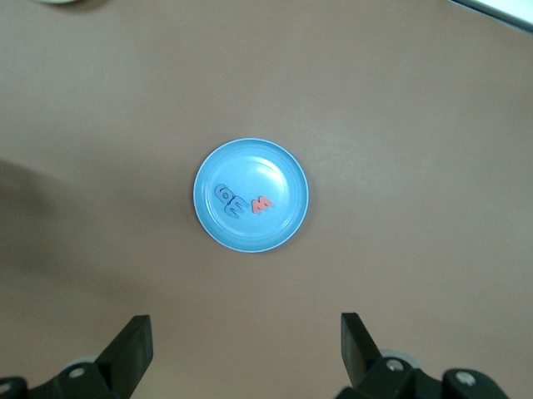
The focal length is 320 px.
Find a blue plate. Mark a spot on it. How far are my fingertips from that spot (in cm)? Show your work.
Where the fingertips would meet: pixel (247, 317), depth ≈ 16.4 cm
Blue plate: pixel (251, 195), depth ≈ 56.8 cm
Ahead = object depth − fingertip depth = 56.8 − 16.4 = 40.4 cm
Right of the fingertips ≈ -1.9 cm
Down from the fingertips ≈ -6.9 cm
Total distance = √(ahead² + right² + down²) = √(40.4² + (-1.9)² + (-6.9)²) = 41.0 cm
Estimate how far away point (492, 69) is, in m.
0.550
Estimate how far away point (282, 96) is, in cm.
55.7
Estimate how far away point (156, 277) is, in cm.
59.4
